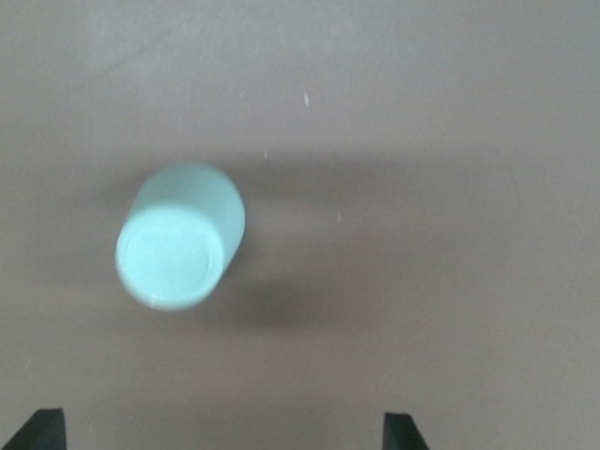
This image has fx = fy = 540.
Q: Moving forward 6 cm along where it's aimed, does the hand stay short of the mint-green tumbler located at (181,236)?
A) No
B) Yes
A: B)
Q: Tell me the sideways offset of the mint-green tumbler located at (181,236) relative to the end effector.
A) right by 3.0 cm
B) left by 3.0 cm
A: B)
